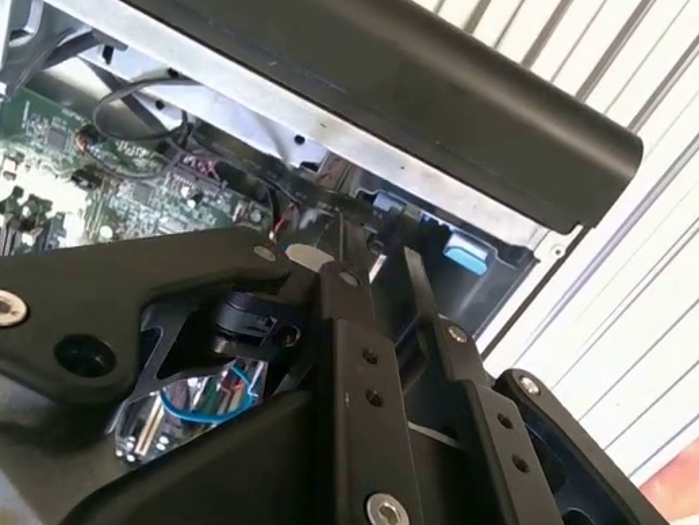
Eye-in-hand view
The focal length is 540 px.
Relative to the camera, pixel (579, 452) is deeper than pixel (212, 459) by 1.2 in.
Of the pair pixel (651, 357) and pixel (565, 230), the one farther out is pixel (651, 357).
Measured point to point, pixel (579, 452) and pixel (651, 357) are 13.5 in apart.
